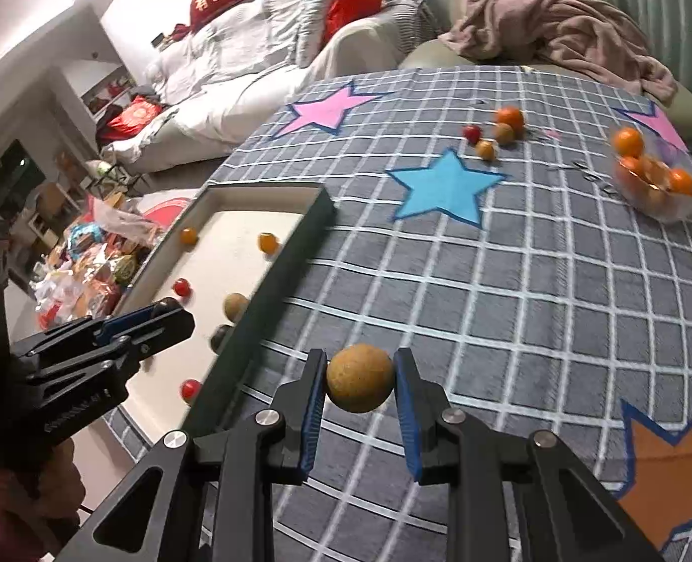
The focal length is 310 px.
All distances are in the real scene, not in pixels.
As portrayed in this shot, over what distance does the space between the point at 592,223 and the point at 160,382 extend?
44.5 cm

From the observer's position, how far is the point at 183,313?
0.539 feet

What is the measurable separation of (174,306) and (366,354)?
4.99 inches

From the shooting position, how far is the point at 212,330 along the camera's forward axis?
279mm

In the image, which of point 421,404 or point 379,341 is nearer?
point 421,404

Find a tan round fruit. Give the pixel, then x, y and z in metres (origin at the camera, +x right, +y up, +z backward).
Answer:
(360,378), at (0.005, -0.033, -0.102)

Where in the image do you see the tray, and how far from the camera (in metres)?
(286,260), 0.271 metres

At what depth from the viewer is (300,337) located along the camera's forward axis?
244 millimetres

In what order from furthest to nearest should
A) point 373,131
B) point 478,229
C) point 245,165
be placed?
point 245,165 → point 373,131 → point 478,229

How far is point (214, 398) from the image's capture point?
0.22 m

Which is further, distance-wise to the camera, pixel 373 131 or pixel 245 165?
pixel 245 165

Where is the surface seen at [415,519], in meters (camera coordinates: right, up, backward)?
(0.041, -0.145, -0.143)

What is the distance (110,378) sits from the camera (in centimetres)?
9.9

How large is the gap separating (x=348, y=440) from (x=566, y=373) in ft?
0.50

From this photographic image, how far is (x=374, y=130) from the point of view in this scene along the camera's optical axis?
40.0cm

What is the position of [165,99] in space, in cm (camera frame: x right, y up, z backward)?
(-160.6, 158.7, -202.4)

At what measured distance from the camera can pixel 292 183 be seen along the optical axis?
0.32 meters

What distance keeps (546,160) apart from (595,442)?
0.930 feet

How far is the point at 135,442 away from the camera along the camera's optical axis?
229 millimetres
